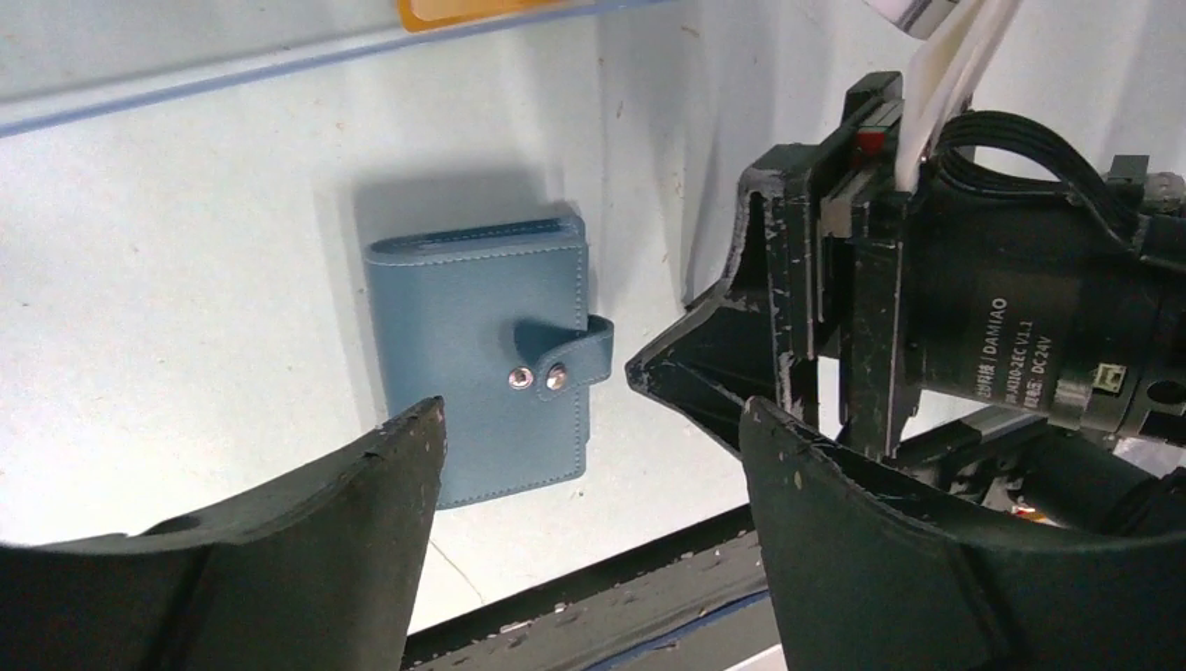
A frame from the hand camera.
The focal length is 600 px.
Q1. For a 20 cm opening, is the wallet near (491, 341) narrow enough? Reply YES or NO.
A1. YES.

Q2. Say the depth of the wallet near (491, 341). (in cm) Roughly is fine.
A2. 22 cm.

